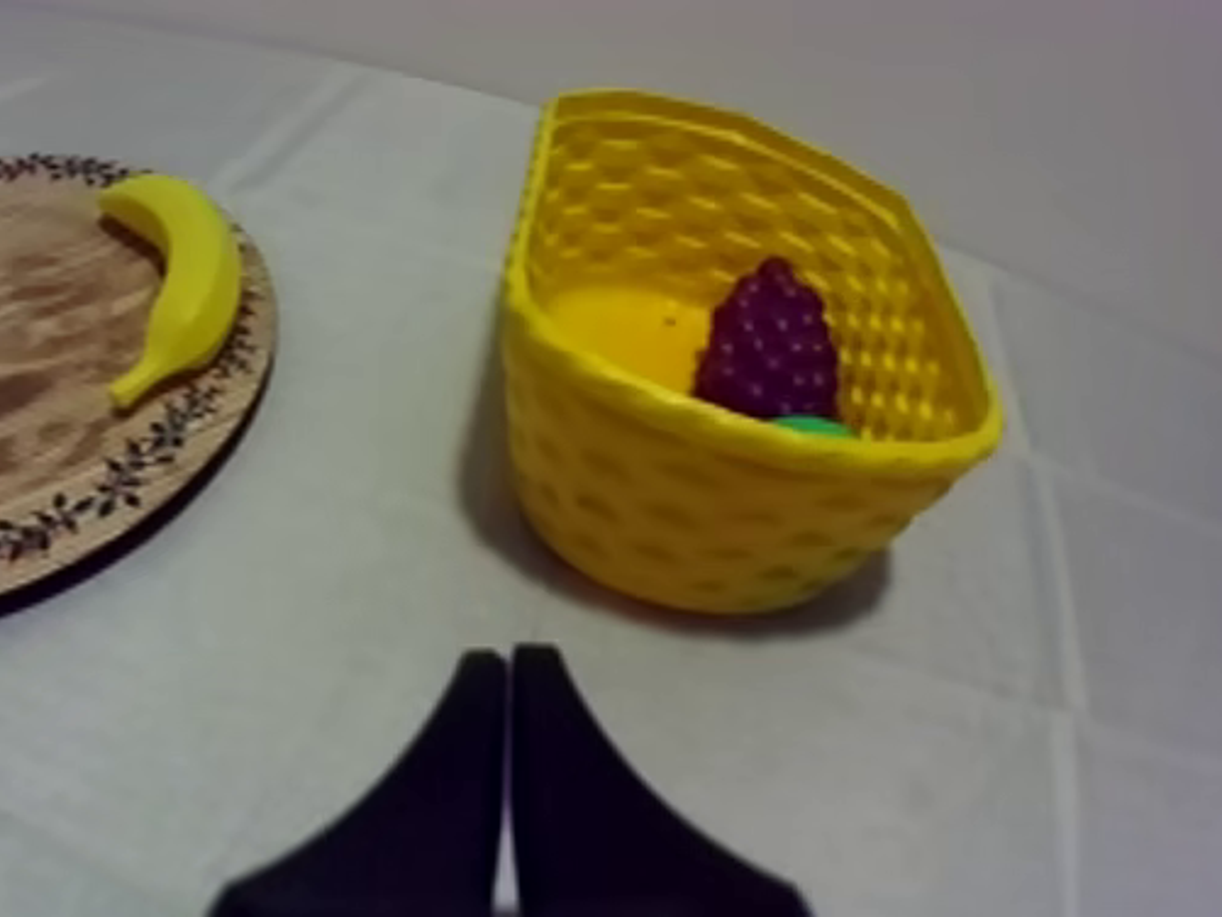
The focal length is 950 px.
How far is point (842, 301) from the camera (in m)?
0.426
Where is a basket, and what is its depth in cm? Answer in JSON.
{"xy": [715, 510], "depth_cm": 28.1}
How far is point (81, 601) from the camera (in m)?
0.285
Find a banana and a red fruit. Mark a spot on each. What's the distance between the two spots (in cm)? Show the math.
Banana: pixel (157, 206), depth ≈ 38.8 cm
Red fruit: pixel (767, 376), depth ≈ 38.1 cm
Gap in the image plane ≈ 27.5 cm
Depth gap = 38.8 - 38.1 = 0.7 cm
Total distance = sqrt(gap in the image plane^2 + depth gap^2) = sqrt(27.5^2 + 0.7^2) = 27.5 cm
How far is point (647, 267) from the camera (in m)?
0.456
